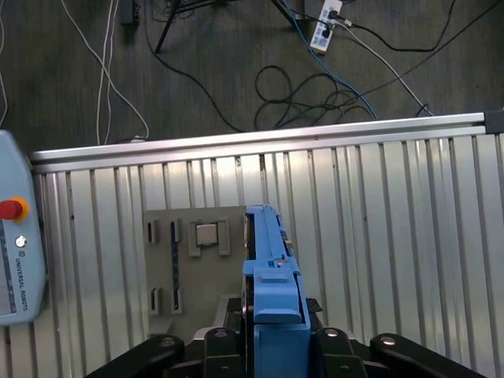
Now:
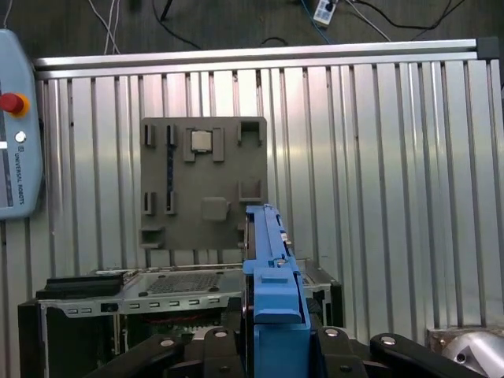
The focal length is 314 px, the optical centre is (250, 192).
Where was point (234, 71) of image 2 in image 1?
[236, 156]
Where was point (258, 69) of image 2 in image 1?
[262, 154]
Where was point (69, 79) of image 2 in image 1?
[68, 171]
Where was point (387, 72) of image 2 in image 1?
[394, 151]
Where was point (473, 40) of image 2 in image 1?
[481, 114]
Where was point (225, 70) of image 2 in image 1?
[228, 156]
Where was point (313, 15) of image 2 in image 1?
[309, 42]
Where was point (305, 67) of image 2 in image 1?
[309, 149]
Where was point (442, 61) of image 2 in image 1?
[449, 137]
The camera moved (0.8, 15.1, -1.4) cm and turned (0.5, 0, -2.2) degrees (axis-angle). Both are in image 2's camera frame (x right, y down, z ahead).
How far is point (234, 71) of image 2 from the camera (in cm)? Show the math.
Match in image 1: (236, 156)
Lens distortion: small
Without the rotation = (236, 156) rotated by (-0.5, 0, 2.2) degrees = (237, 158)
Shift in y = 158 - 71 = 87 px
Pixels from centre = 158 - 192 = -34 px
Depth = (focal length * move down - pixels from centre * move ahead) / shift = (314 * 15.1 - (-34) * (-1.4)) / 87 = (4741.4 - 47.6) / 87 = 4693.8 / 87 = 54.0 cm
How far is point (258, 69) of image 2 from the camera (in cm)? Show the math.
Match in image 1: (262, 154)
Lens distortion: small
Without the rotation = (262, 154) rotated by (-0.5, 0, 2.2) degrees = (263, 157)
Shift in y = 157 - 69 = 88 px
Pixels from centre = 157 - 192 = -35 px
Depth = (focal length * move down - pixels from centre * move ahead) / shift = (314 * 15.1 - (-35) * (-1.4)) / 88 = (4741.4 - 49) / 88 = 4692.4 / 88 = 53.3 cm
